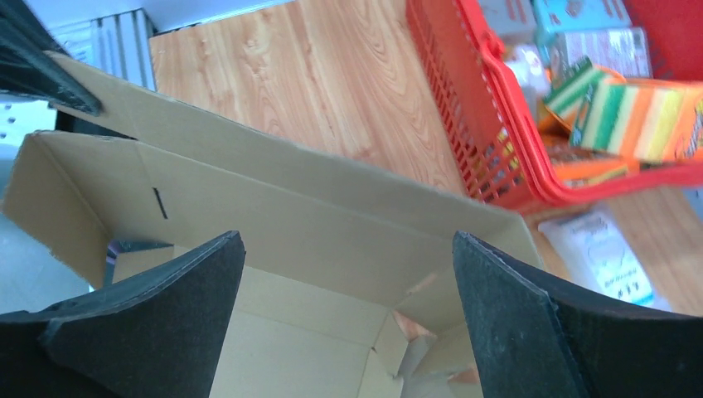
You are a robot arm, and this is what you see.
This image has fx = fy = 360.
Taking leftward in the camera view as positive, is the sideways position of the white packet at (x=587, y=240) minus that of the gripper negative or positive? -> negative
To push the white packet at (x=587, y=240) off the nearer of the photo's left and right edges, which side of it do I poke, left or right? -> left
